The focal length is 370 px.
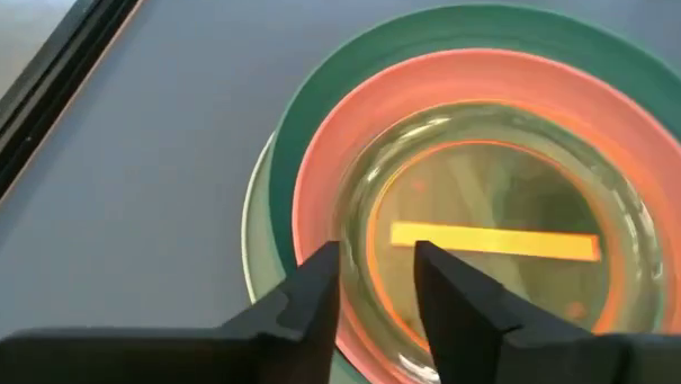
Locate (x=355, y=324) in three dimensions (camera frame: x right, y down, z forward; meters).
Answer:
(0.007, 0.061, 0.168)

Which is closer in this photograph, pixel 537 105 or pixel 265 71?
pixel 537 105

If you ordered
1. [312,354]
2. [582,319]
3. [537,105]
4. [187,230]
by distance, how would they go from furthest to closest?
[187,230], [537,105], [582,319], [312,354]

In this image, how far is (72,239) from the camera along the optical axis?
25.0 centimetres

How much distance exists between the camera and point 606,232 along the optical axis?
187mm

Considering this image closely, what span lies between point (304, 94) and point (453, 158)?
9.5 cm

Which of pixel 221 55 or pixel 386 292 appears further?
pixel 221 55

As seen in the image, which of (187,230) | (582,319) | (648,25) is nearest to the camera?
(582,319)

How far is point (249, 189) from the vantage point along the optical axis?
239 mm

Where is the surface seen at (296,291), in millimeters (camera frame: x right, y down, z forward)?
(-9, 20, 72)

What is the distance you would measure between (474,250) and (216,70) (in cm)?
24.9

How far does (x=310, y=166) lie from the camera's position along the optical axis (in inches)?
7.44

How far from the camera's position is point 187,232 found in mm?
246

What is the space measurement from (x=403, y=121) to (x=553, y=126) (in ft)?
0.27

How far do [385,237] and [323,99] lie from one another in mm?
89

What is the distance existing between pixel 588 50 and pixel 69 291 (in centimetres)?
35.7

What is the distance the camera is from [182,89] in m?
0.30

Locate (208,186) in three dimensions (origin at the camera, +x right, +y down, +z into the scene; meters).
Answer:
(-0.094, -0.004, 0.261)

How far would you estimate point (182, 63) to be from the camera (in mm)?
313

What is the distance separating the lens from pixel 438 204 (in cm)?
20.0

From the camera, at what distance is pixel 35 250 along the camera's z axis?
24.8 cm

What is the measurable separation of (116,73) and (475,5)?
0.962 feet
